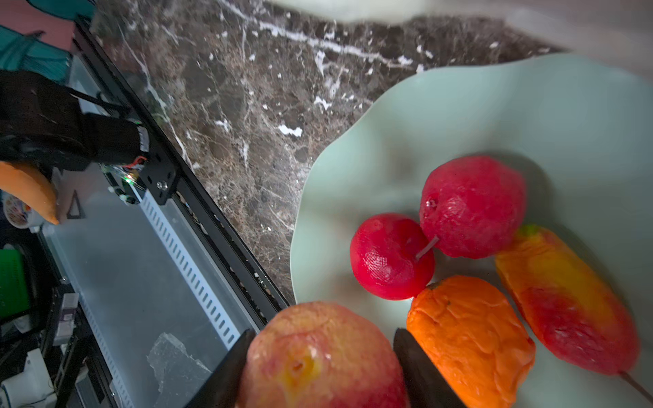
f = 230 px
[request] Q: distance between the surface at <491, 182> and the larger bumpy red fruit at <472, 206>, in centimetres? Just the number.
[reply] 1.6
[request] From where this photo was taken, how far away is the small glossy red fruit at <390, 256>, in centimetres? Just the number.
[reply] 15.0
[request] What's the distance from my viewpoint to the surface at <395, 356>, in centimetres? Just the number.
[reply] 7.5
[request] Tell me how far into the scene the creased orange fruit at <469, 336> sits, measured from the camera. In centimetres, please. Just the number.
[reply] 12.9
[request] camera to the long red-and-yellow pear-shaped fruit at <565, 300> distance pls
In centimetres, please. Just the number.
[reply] 12.1
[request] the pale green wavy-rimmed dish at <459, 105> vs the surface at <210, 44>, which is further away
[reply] surface at <210, 44>
